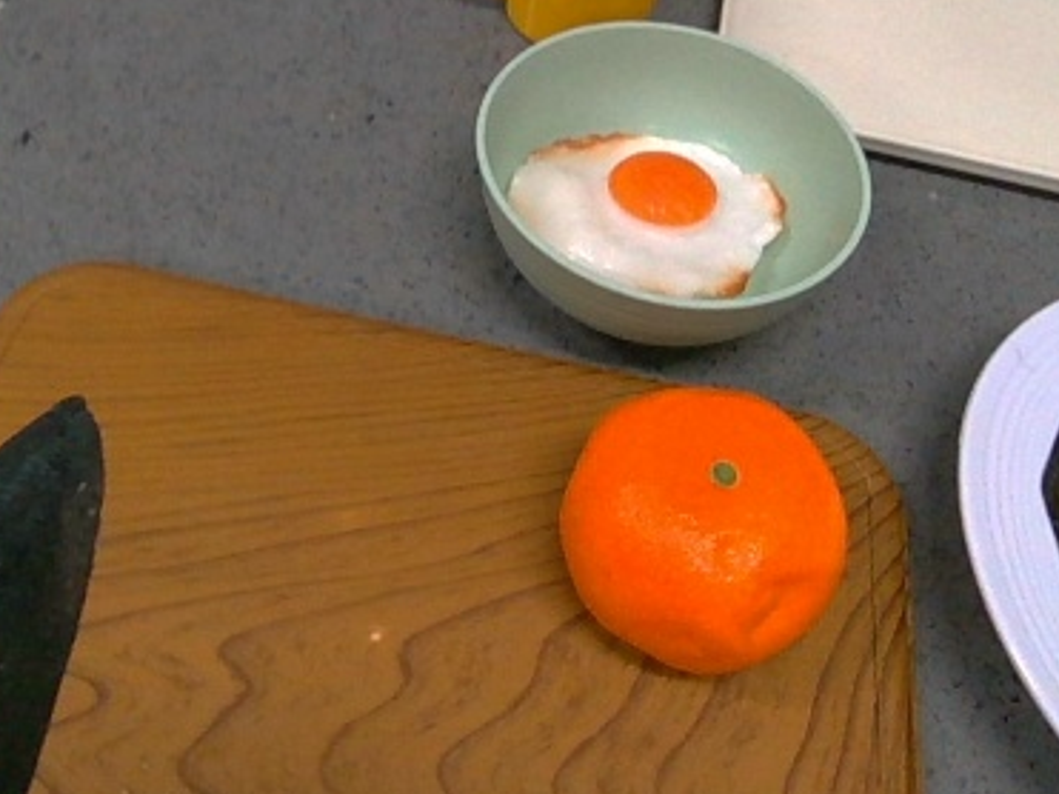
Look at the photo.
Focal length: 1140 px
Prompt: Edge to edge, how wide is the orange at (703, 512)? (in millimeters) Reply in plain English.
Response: Width-wise, the orange at (703, 512) comes in at 72 millimeters.

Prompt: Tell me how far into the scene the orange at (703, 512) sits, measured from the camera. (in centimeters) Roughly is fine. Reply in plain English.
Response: The camera sees the orange at (703, 512) at a depth of 28 centimeters.

